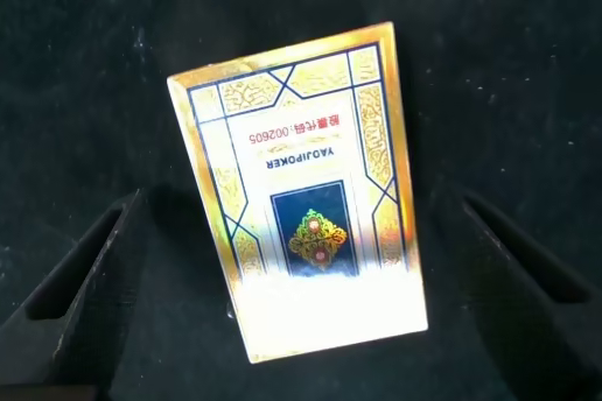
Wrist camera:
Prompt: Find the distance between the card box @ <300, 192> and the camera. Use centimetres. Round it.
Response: 11 centimetres

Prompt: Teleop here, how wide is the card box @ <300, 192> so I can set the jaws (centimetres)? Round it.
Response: 6 centimetres

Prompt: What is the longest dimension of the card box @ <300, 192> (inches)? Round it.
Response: 4 inches

